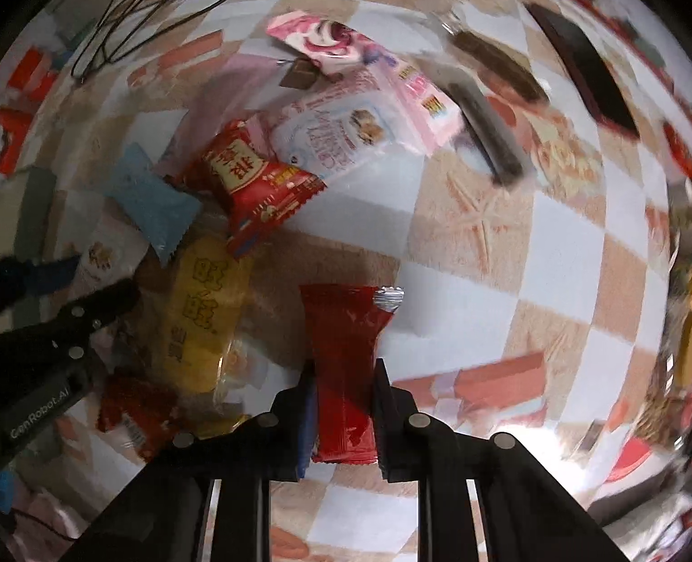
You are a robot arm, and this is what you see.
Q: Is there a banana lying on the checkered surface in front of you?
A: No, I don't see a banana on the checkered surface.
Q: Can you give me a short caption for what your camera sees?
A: A black robotic gripper closes around a red packet on a checkered cloth scattered with wrapped snacks.
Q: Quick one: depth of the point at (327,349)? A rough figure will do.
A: Approx. 0.10m.
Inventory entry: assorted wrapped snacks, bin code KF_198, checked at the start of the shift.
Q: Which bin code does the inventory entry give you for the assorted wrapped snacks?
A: The bin code given for the assorted wrapped snacks is KF_198.
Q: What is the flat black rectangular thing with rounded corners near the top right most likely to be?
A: It looks like a smartphone lying on the checkered surface.
